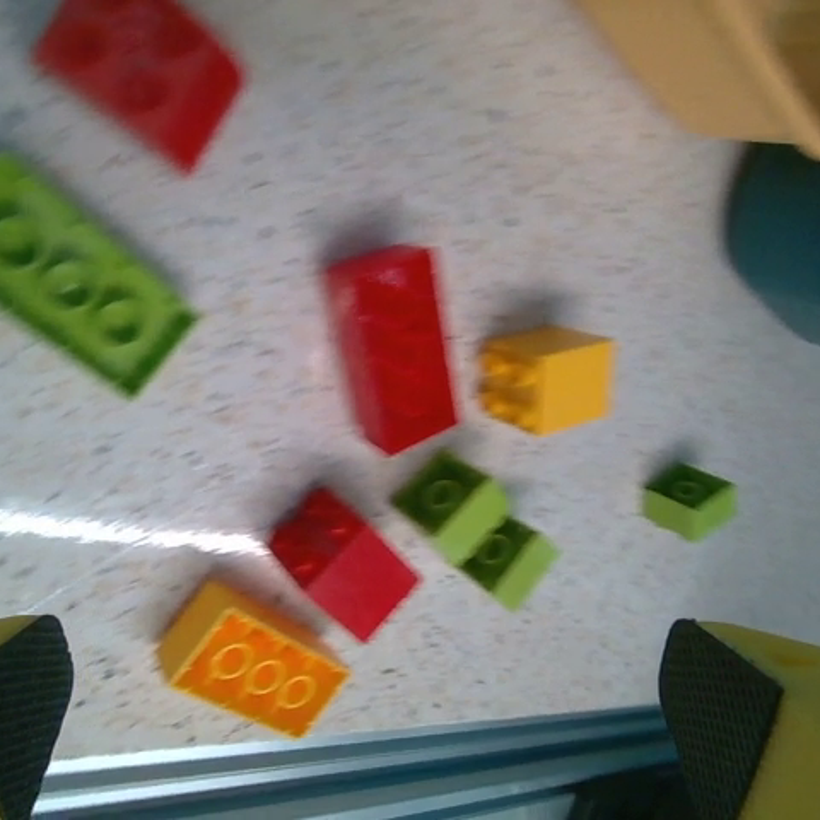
- To extend this photo's scene beyond the yellow brick at column 544, row 378, continuing away from the gripper, should I add canvas on the right or left edge?
- Right
- Which way, left or right in the camera view, would the yellow brick at column 544, row 378 need to slide to close the horizontal gap with the orange brick at column 255, row 658?
- Left
